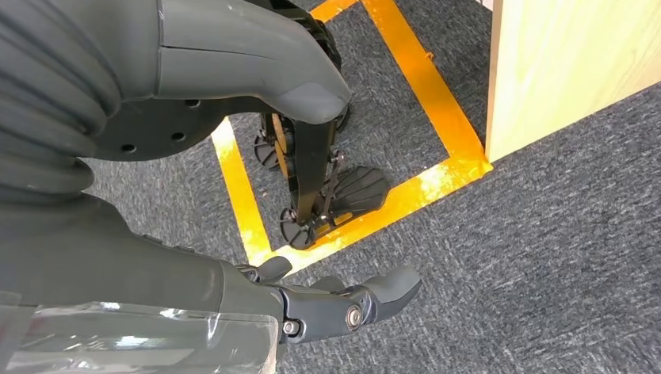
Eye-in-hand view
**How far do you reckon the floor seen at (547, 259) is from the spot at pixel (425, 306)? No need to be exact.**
It's about 8 inches.

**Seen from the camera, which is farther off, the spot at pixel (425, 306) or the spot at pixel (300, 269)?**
I'd go with the spot at pixel (300, 269).

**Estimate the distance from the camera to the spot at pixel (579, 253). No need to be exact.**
20 inches.

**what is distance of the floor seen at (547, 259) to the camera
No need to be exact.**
I'd say 21 inches.

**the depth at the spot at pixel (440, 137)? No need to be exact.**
It's about 25 inches away.

